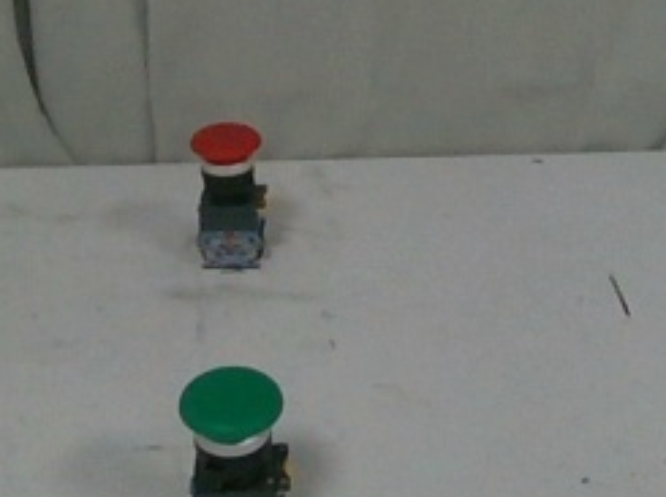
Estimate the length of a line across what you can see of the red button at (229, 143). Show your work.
Real size: about 3.6 cm
Opposite edges: (191, 143), (259, 143)
Apparent size = 259 - 191 = 68 px
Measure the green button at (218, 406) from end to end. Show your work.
Real size: about 3.6 cm
Opposite edges: (180, 406), (281, 406)
Apparent size = 281 - 180 = 101 px
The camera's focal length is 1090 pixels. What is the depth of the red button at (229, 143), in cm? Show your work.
Depth = focal length * real size / apparent size = 1090 * 3.6 / 68 = 57.7 cm
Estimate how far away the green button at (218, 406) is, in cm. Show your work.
Depth = focal length * real size / apparent size = 1090 * 3.6 / 101 = 38.9 cm
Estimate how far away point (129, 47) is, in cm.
66.2
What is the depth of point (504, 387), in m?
0.52
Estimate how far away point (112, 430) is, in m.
0.49
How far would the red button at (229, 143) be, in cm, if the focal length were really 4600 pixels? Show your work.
Depth = focal length * real size / apparent size = 4600 * 3.6 / 68 = 243.5 cm
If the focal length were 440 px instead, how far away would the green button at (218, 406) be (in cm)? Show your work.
Depth = focal length * real size / apparent size = 440 * 3.6 / 101 = 15.7 cm
